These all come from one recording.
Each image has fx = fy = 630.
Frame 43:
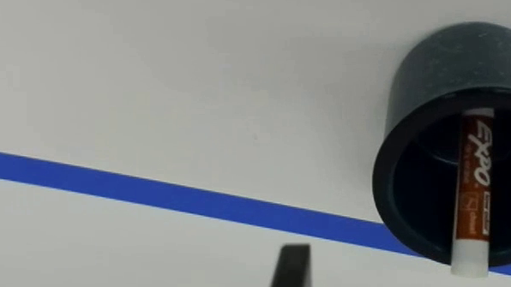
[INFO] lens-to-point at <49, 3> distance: 39.6 cm
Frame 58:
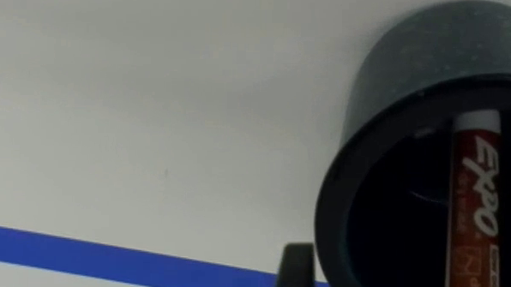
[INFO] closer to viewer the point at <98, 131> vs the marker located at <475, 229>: the marker located at <475, 229>
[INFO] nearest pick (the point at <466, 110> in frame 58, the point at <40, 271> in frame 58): the point at <466, 110> in frame 58
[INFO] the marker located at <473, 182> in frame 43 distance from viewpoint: 30.9 cm
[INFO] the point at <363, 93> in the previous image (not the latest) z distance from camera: 37.6 cm
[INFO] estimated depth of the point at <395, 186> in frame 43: 29.3 cm
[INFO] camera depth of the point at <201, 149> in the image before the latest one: 42.4 cm
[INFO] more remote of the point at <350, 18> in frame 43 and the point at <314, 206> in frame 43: the point at <314, 206> in frame 43
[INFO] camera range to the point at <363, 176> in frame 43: 40.7 cm
